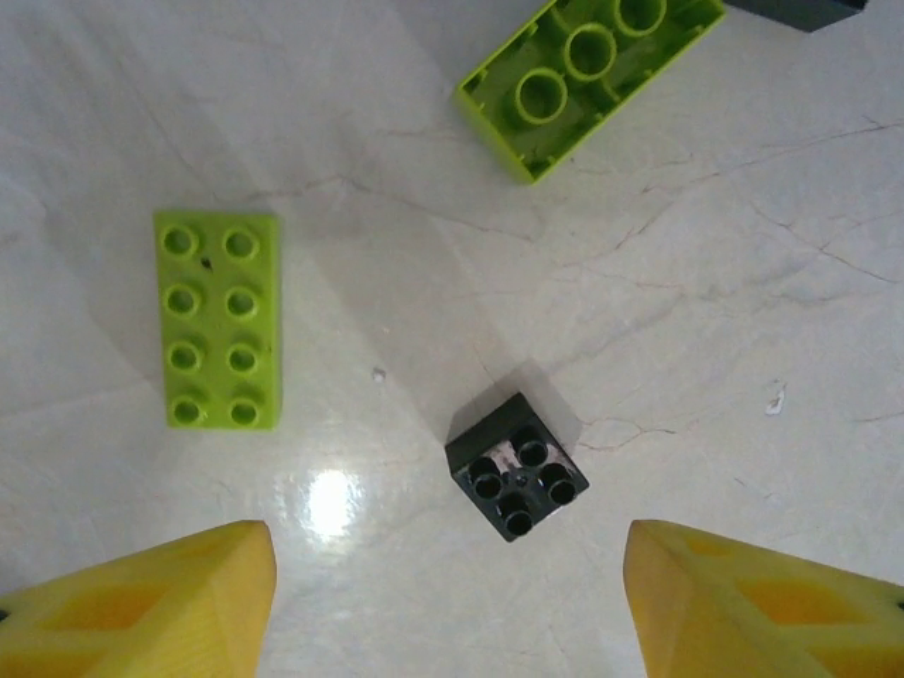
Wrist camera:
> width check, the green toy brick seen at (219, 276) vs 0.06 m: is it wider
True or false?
false
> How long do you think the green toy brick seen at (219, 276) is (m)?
Around 0.061 m, longest side.
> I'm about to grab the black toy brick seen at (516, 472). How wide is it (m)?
Just about 0.031 m.
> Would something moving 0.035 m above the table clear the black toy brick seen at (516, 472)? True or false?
true
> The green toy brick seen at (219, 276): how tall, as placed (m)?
It's 0.015 m tall.
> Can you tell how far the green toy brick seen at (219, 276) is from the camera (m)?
0.153 m, roughly.
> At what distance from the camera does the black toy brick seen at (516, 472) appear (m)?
Roughly 0.167 m.
